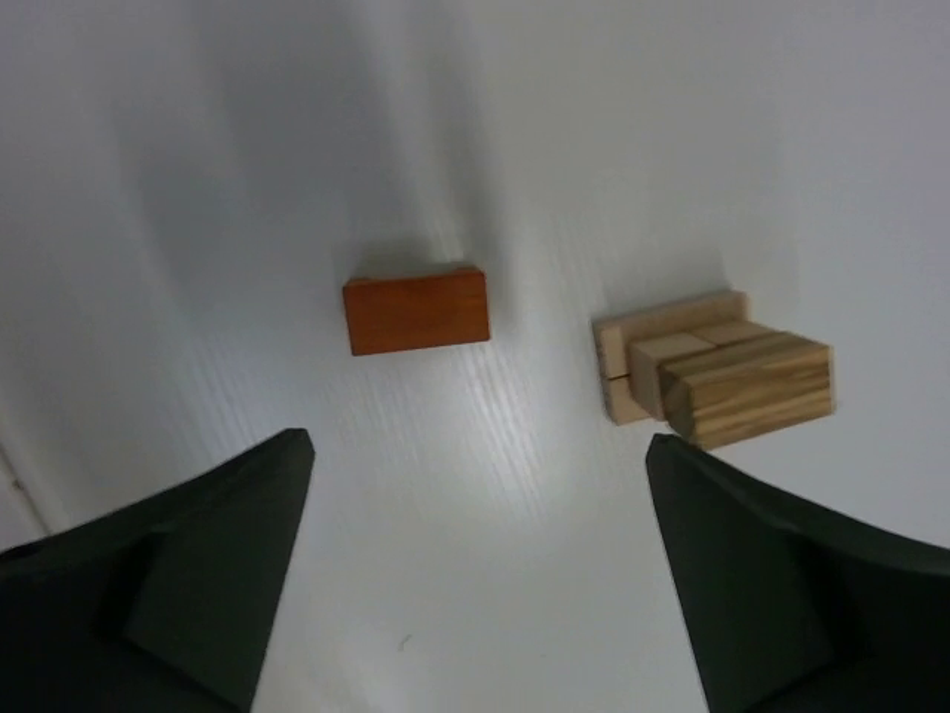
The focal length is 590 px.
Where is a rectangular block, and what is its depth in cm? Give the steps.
Pixel: (437, 311)
Edge pixels: (346, 318), (487, 304)
Size in the image = sqrt((487 - 346)^2 + (318 - 304)^2) = 142 px
True size ≈ 5.9 cm
Depth = focal length * true size / size in the image = 590 * 5.9 / 142 = 24.5 cm
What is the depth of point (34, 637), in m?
0.060
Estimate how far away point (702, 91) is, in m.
0.265
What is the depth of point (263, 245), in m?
0.256
